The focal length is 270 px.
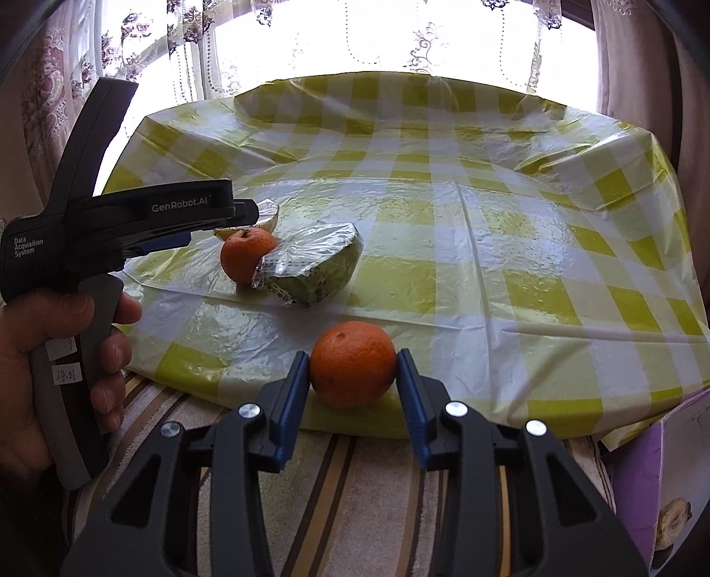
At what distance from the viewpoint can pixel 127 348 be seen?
0.398ft

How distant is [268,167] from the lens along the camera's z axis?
439 millimetres

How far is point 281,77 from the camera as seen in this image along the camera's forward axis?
523 mm

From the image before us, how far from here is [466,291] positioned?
6.91 inches

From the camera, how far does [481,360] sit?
13.5 cm

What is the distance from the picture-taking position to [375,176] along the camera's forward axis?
35.6cm

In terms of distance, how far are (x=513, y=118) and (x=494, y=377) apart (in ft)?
1.931

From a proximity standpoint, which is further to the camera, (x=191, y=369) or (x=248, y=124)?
(x=248, y=124)

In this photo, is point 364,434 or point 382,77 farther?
point 382,77

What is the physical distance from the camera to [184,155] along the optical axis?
354 millimetres

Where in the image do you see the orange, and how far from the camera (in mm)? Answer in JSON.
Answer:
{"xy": [353, 364], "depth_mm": 101}

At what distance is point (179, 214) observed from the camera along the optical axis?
0.334 feet

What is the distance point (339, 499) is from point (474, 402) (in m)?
0.079

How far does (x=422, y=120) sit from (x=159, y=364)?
0.603 metres

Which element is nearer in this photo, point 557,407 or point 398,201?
point 557,407

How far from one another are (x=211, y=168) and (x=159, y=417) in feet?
1.324

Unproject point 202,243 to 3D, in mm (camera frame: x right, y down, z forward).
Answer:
(-163, -53, 258)

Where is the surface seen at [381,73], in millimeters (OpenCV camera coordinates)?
(60, -480, 459)
